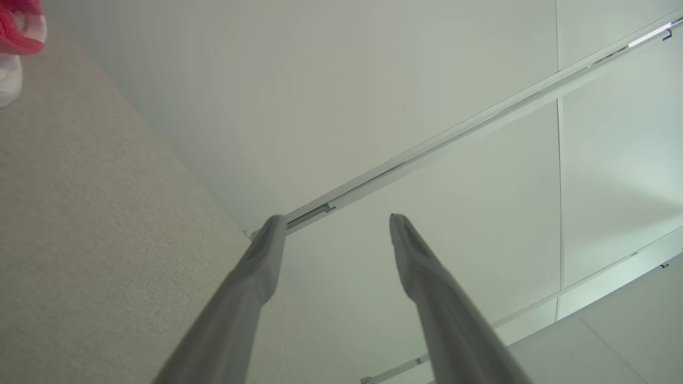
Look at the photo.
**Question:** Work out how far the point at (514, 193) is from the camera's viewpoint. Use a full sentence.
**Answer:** The distance between the camera and the point at (514, 193) comes out to 898 mm.

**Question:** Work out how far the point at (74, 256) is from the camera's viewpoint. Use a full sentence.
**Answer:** The distance between the camera and the point at (74, 256) comes out to 175 mm.

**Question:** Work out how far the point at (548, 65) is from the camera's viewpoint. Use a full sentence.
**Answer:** The distance between the camera and the point at (548, 65) comes out to 711 mm.

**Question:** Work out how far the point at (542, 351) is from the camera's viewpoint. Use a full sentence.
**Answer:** The distance between the camera and the point at (542, 351) comes out to 1087 mm.

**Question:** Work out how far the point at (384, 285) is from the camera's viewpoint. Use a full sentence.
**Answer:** The distance between the camera and the point at (384, 285) comes out to 1002 mm.

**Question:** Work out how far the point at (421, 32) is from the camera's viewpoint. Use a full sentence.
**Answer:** The distance between the camera and the point at (421, 32) comes out to 608 mm.

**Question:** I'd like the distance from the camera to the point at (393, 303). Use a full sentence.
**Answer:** In camera coordinates, the point at (393, 303) has a depth of 1061 mm.

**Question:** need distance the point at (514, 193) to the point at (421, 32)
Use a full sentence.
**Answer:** A straight line from the point at (514, 193) to the point at (421, 32) would be 623 mm long.

